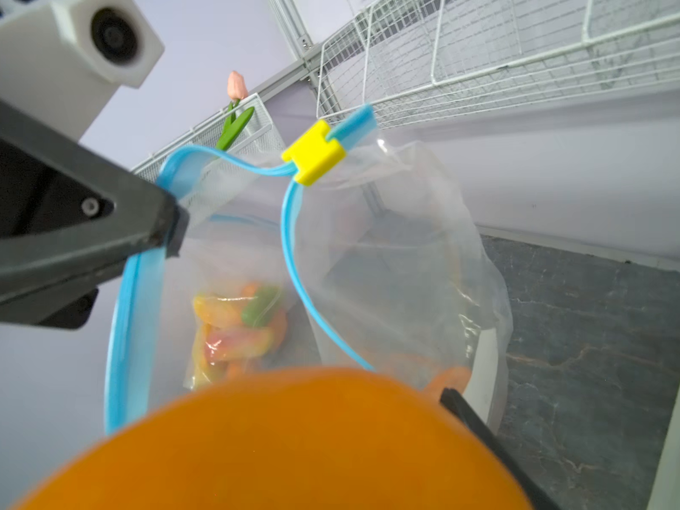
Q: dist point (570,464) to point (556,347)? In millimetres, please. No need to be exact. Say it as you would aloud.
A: One hundred sixteen millimetres
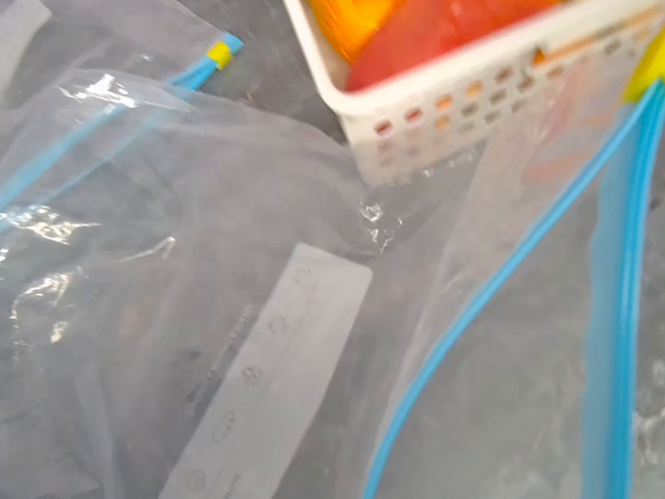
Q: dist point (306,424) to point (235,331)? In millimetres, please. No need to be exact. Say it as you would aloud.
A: Sixty-four millimetres
